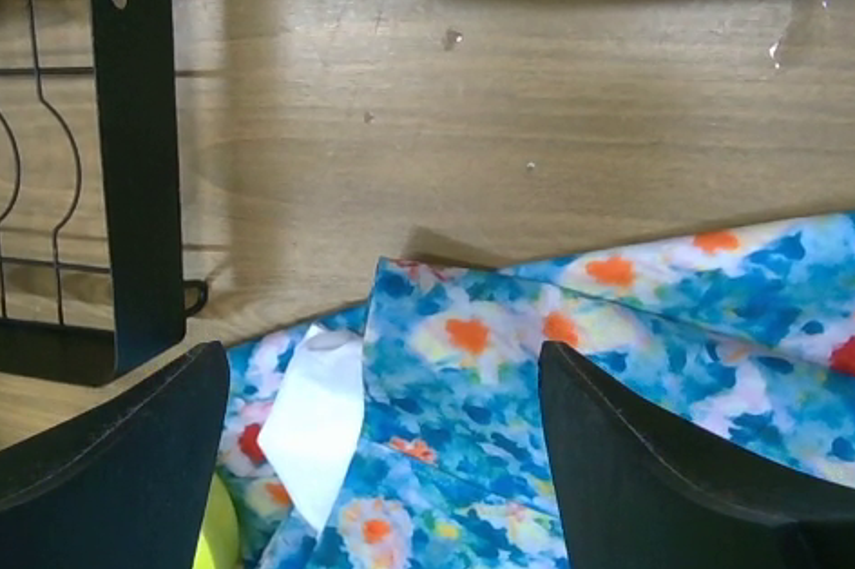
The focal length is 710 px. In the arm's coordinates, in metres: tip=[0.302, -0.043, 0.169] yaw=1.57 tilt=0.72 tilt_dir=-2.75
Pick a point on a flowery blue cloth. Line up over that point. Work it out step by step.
Flowery blue cloth: pixel (816, 341)
Where the gripper would land: (513, 233)
Offset right in the picture ≈ 0.115 m
Offset up in the picture ≈ -0.036 m
Picture right, in the arm's axes = (cos(yaw), sin(yaw)) = (cos(1.57), sin(1.57)) = (0.001, 1.000)
Picture up, in the arm's axes = (-sin(yaw), cos(yaw)) = (-1.000, 0.001)
Move = offset right × picture right + offset up × picture up = 0.115 × (0.001, 1.000) + (-0.036) × (-1.000, 0.001) = (0.036, 0.115) m
Target = tip + move = (0.302, -0.043) + (0.036, 0.115) = (0.338, 0.072) m
Length of the move = √(0.036² + 0.115²) = 0.121 m
Lined up before the move (within 0.02 m)? 0.121 ≥ 0.02, so no
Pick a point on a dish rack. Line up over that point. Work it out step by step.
Dish rack: pixel (2, 225)
Where the gripper would land: (513, 233)
Offset right in the picture ≈ -0.267 m
Offset up in the picture ≈ -0.007 m
Picture right, in the arm's axes = (cos(yaw), sin(yaw)) = (cos(1.57), sin(1.57)) = (0.001, 1.000)
Picture up, in the arm's axes = (-sin(yaw), cos(yaw)) = (-1.000, 0.001)
Move = offset right × picture right + offset up × picture up = -0.267 × (0.001, 1.000) + (-0.007) × (-1.000, 0.001) = (0.007, -0.267) m
Target = tip + move = (0.302, -0.043) + (0.007, -0.267) = (0.309, -0.310) m
Length of the move = √(0.007² + (-0.267)²) = 0.267 m
Lined up before the move (within 0.02 m)? 0.267 ≥ 0.02, so no
